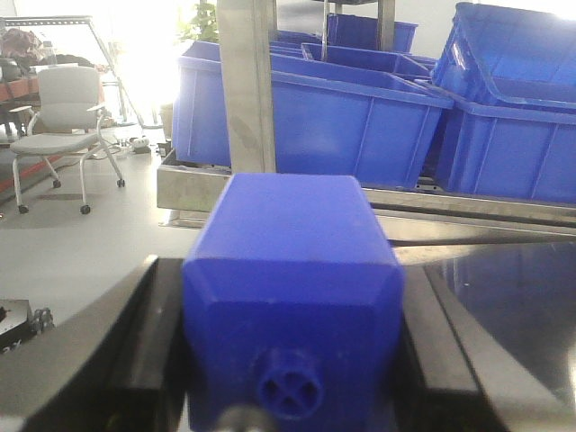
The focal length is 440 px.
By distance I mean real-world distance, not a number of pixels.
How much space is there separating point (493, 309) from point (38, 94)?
2.732 m

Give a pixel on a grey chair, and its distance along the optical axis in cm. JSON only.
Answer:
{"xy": [63, 118], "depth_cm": 253.0}

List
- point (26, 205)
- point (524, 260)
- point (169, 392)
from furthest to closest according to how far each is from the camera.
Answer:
1. point (26, 205)
2. point (524, 260)
3. point (169, 392)

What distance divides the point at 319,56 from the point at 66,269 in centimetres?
143.1

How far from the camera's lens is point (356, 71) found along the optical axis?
3.065 ft

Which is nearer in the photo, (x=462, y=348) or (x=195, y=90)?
(x=462, y=348)

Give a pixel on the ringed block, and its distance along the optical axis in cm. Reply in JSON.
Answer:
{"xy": [292, 233], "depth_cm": 9.1}

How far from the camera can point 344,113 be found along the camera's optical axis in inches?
29.19

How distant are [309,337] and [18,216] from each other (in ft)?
8.804

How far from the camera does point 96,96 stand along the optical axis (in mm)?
2647

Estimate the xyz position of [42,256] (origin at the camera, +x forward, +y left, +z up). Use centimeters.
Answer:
(201.2, 104.8, -27.4)

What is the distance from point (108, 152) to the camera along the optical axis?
2710mm

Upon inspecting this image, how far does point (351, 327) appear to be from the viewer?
0.257 ft

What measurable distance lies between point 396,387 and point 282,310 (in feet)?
0.095

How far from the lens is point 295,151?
76.4 centimetres

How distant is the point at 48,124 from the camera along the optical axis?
2.522 meters

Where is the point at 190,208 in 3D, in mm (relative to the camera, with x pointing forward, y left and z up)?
(704, 136, -21)

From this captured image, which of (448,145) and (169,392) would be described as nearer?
(169,392)

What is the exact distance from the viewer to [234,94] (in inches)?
23.62
